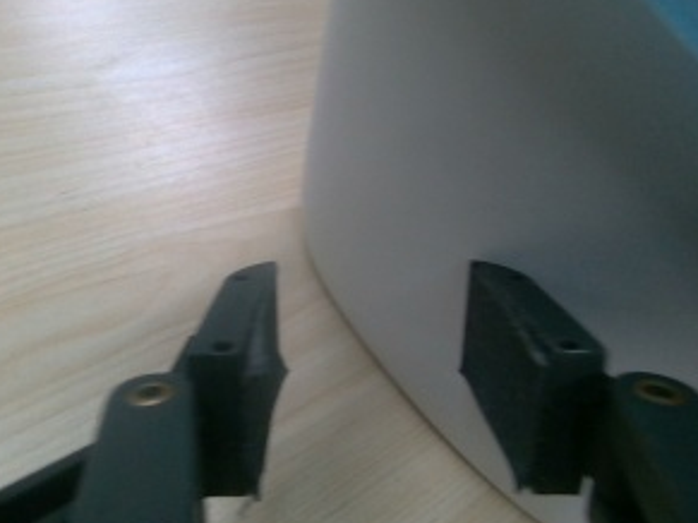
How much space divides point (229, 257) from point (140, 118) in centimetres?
8.2

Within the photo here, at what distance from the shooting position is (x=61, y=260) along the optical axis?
0.544 ft

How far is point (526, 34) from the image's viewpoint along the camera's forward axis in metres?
0.078

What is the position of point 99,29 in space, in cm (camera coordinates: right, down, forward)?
(-12.5, -11.6, 25.3)

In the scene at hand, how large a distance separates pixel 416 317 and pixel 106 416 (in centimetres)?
9.1

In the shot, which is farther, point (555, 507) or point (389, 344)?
point (389, 344)

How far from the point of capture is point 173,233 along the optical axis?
7.24 inches

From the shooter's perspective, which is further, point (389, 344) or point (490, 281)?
point (389, 344)

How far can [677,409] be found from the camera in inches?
2.65

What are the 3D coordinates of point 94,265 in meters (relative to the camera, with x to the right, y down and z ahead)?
(-0.084, 0.001, 0.168)

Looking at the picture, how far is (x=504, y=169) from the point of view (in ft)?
0.295

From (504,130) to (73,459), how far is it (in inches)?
3.19

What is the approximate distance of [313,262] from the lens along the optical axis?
0.192 meters

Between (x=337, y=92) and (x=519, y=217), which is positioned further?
(x=337, y=92)

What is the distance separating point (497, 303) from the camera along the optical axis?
8.8cm

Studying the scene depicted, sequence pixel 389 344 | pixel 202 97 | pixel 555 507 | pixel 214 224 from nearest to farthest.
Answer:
pixel 555 507, pixel 389 344, pixel 214 224, pixel 202 97

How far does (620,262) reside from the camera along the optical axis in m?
0.083

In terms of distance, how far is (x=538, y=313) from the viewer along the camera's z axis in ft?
0.272

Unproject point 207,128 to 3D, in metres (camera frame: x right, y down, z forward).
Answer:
(-0.062, -0.058, 0.223)

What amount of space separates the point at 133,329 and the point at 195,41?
174 millimetres

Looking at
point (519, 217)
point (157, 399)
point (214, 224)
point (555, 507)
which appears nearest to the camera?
point (157, 399)

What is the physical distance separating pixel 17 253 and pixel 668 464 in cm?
18.0

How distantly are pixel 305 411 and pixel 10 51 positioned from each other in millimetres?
211
